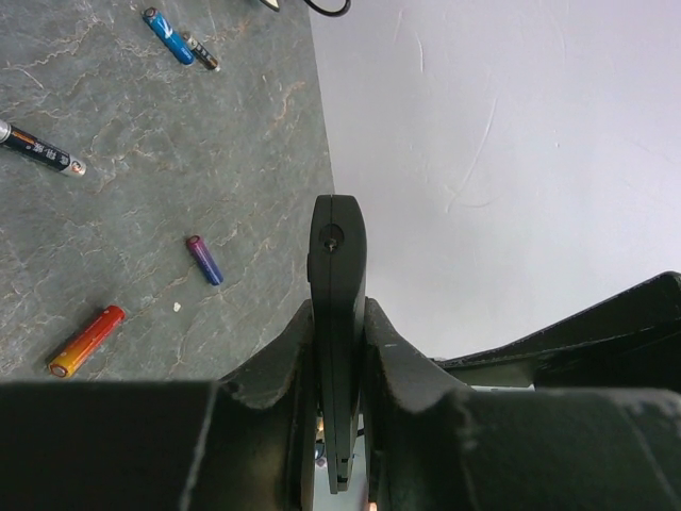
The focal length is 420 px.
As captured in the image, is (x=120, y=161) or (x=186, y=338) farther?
(x=186, y=338)

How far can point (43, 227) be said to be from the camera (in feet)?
0.629

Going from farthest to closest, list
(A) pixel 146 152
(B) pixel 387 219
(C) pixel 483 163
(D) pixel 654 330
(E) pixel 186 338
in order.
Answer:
(B) pixel 387 219, (C) pixel 483 163, (E) pixel 186 338, (A) pixel 146 152, (D) pixel 654 330

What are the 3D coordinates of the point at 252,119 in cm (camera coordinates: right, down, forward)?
(-9.5, -13.8, 41.9)

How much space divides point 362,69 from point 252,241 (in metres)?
0.421

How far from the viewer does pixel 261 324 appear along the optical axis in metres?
0.403

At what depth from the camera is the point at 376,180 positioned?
28.68 inches

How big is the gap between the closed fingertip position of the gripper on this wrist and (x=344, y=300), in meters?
0.054

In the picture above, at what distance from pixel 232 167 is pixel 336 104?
38.2 centimetres

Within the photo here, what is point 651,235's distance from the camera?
67.4cm

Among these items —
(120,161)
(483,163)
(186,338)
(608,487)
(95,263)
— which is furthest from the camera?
(483,163)

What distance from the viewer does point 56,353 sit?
0.193m

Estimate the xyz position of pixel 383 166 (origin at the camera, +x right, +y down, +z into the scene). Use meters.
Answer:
(0.063, -0.155, 0.719)

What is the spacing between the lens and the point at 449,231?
0.736 metres

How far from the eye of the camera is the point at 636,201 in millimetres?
664

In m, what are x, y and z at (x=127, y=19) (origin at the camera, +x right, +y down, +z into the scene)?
(-0.136, -0.147, 0.255)

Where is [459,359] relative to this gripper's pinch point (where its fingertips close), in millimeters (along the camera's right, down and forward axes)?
(58, 32, 58)

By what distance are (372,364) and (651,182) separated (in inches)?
29.39

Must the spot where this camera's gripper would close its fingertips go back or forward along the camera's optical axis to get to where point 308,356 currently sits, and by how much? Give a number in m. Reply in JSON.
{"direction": "back", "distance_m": 0.052}

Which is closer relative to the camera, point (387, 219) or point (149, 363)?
point (149, 363)

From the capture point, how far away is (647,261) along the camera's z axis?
68.9 cm

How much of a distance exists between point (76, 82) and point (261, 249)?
0.224 meters

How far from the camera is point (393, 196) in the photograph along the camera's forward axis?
2.404 feet

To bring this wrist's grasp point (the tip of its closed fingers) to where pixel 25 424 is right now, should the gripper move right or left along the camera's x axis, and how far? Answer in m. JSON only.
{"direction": "left", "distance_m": 0.023}

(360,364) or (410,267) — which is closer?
(360,364)

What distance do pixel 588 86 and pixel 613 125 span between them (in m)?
0.071

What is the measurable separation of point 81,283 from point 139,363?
2.43 inches
